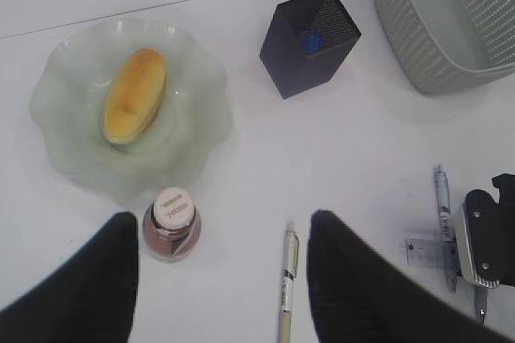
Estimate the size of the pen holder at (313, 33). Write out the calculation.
Real span ≈ 12.0 cm
Opposite edges: (265, 64), (349, 16)
Apparent span = √((349 - 265)² + (64 - 16)²) = 97 px
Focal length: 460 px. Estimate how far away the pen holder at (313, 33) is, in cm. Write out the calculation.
Depth = focal length × real span / apparent span = 460 × 12.0 / 97 = 56.9 cm
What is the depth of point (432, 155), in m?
0.58
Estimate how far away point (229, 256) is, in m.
0.51
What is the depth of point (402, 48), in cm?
59.8
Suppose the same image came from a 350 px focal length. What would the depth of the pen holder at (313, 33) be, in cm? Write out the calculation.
Depth = focal length × real span / apparent span = 350 × 12.0 / 97 = 43.3 cm
